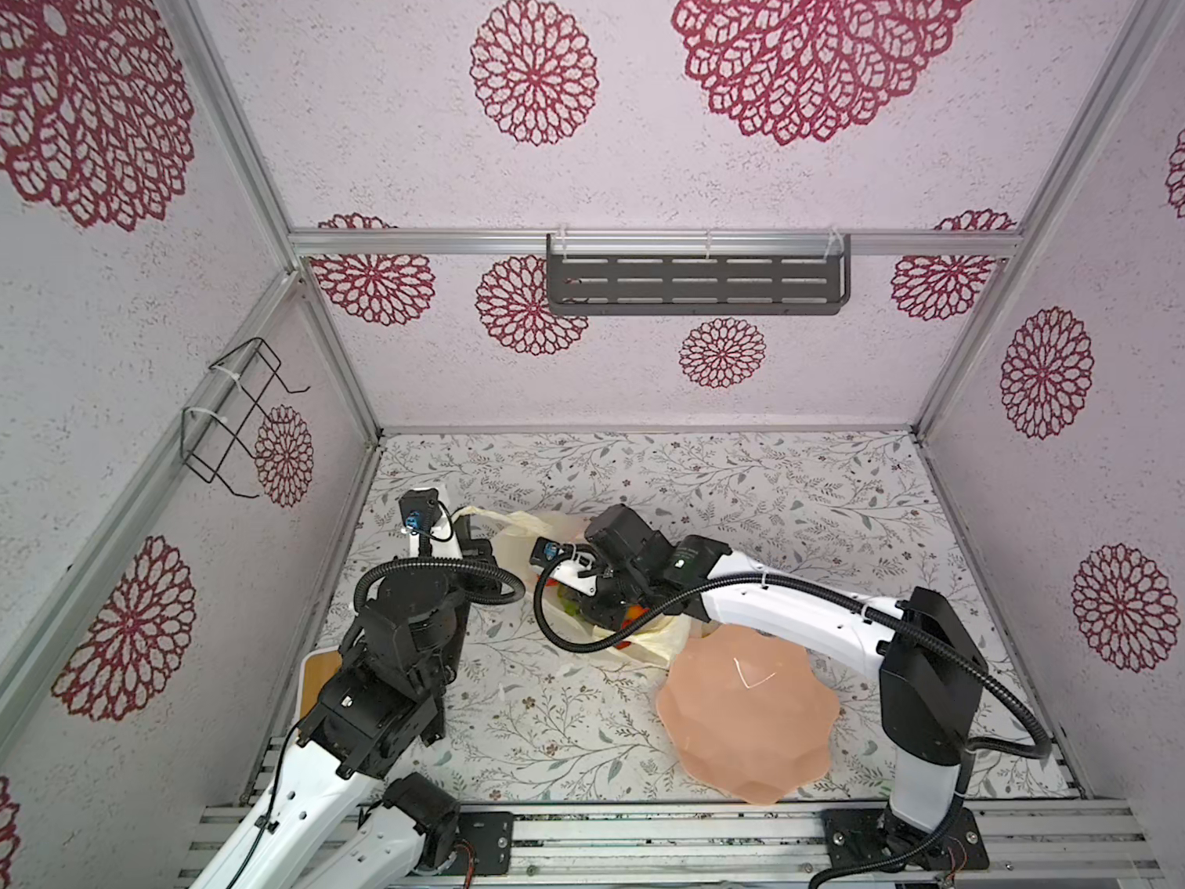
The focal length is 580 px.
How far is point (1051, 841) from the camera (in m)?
0.777
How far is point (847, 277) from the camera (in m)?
0.925
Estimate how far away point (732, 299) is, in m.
0.953
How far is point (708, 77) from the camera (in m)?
0.780
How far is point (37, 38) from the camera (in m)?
0.551
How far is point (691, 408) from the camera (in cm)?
125.6
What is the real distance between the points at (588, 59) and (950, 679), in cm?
83.7
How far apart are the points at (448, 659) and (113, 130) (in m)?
0.684
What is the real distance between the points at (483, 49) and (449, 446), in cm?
68.2
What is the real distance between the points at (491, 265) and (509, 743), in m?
0.766
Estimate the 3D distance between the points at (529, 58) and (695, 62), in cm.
21.7
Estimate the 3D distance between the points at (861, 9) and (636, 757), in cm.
102.5
